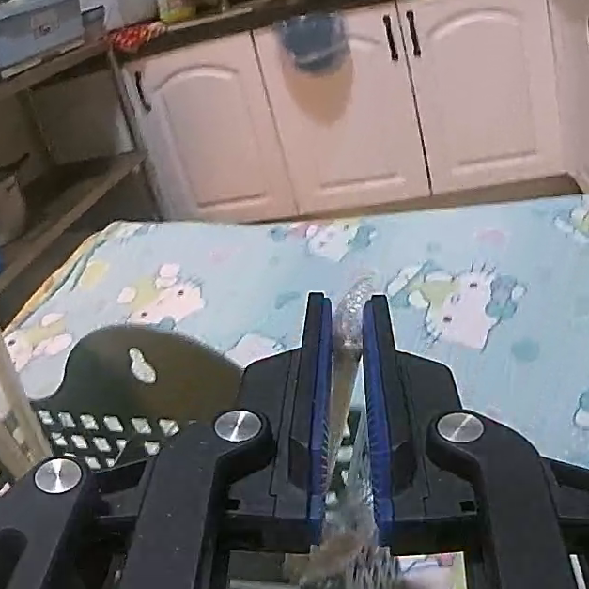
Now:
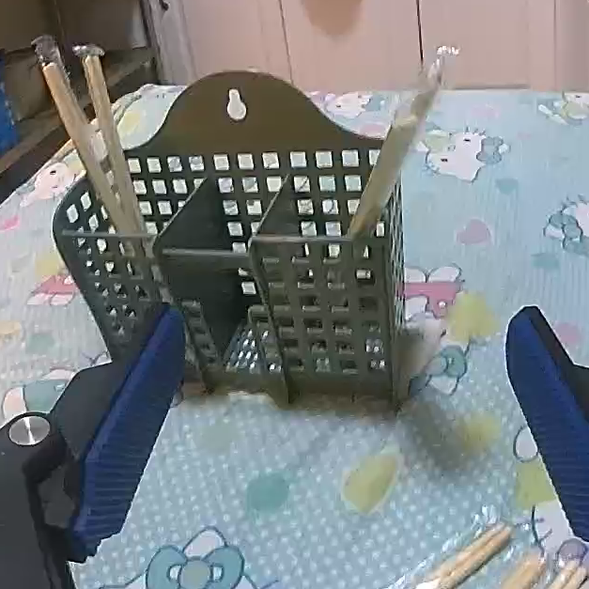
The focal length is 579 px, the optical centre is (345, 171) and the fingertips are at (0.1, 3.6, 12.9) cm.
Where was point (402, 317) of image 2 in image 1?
[397, 571]
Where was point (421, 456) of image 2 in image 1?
out of view
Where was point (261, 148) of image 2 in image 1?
[182, 416]
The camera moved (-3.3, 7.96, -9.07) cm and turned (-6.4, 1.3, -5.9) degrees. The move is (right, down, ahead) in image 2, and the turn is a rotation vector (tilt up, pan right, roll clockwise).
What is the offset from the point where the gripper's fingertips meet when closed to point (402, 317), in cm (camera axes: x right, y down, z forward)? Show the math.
Match in image 1: (397, 571)
Lens distortion: too large to triangulate
Depth ≈ 32.3 cm
Right of the camera ≈ 3.3 cm
Down from the camera ≈ 8.4 cm
From the fingertips = (right, down, depth) - fingertips = (3.3, 8.4, 32.3) - (0.1, 3.6, 12.9) = (3.2, 4.8, 19.4) cm
Between the fingers? no
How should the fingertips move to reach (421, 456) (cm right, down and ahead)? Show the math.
Match in image 1: out of view, so can't triangulate
Depth ≈ 25.2 cm
Right of the camera ≈ 3.6 cm
Down from the camera ≈ 13.7 cm
From the fingertips = (right, down, depth) - fingertips = (3.6, 13.7, 25.2) - (0.1, 3.6, 12.9) = (3.5, 10.1, 12.3) cm
Between the fingers? no
